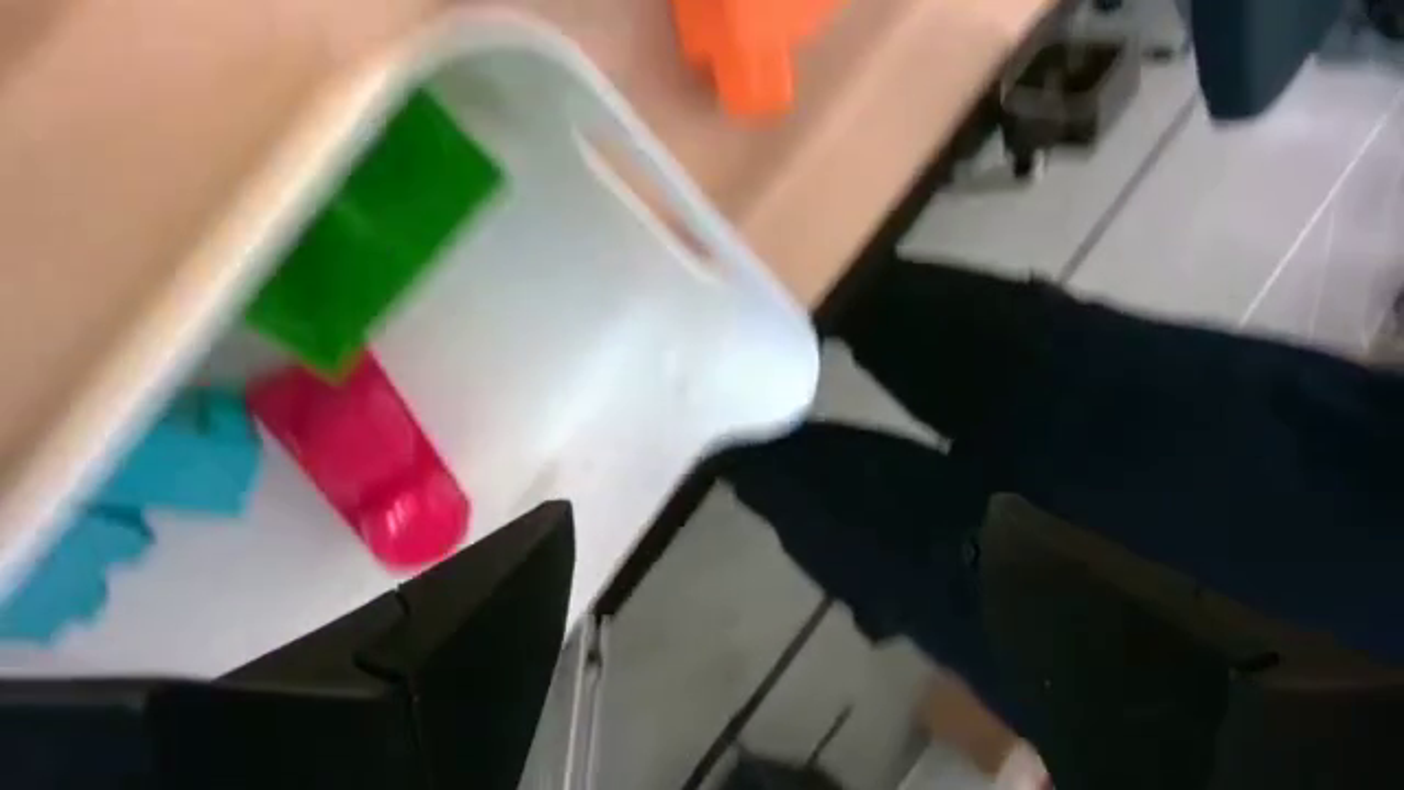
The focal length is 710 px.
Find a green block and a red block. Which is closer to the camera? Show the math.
Green block: pixel (369, 229), depth: about 15.9 cm
Red block: pixel (363, 448), depth: about 18.3 cm
Depths: 15.9 < 18.3
Closer to the camera: green block
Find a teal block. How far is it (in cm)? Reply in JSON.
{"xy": [132, 497], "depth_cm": 16.1}
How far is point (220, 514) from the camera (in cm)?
17.5
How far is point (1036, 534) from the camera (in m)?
0.090
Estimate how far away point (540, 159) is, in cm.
21.5
